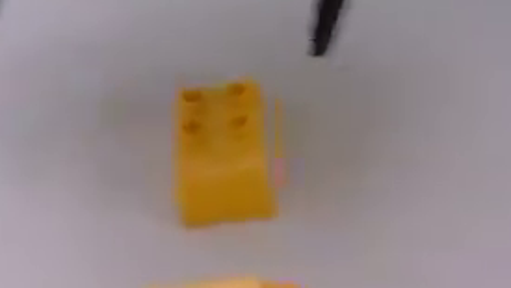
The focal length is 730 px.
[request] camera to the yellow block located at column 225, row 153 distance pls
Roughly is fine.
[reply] 0.24 m
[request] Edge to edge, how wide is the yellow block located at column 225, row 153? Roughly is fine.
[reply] 0.03 m
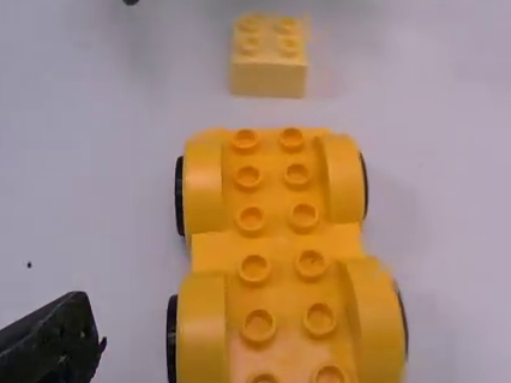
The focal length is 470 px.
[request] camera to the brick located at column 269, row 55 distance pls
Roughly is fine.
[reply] 0.20 m
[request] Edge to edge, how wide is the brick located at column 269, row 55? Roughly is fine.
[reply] 0.03 m
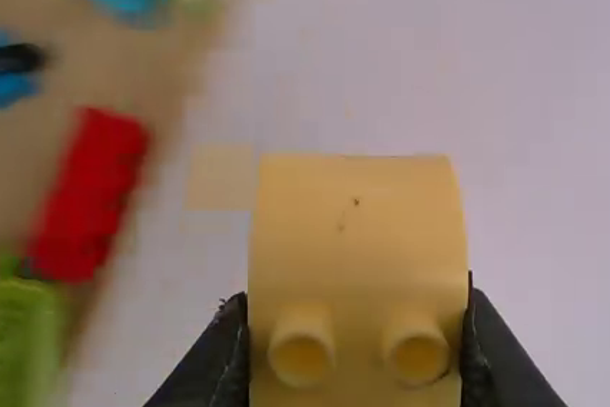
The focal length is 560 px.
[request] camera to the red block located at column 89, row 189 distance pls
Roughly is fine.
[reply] 0.22 m
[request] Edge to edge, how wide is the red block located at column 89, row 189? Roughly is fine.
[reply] 0.03 m
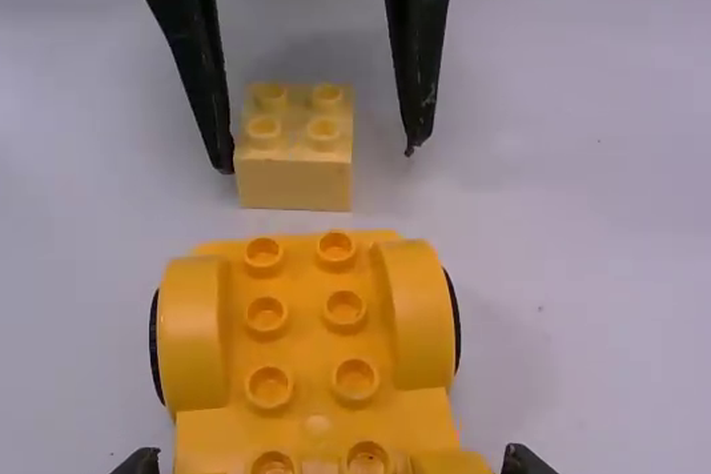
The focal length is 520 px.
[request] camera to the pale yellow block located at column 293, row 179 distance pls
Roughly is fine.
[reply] 0.15 m
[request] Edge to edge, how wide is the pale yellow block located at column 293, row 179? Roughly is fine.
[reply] 0.03 m
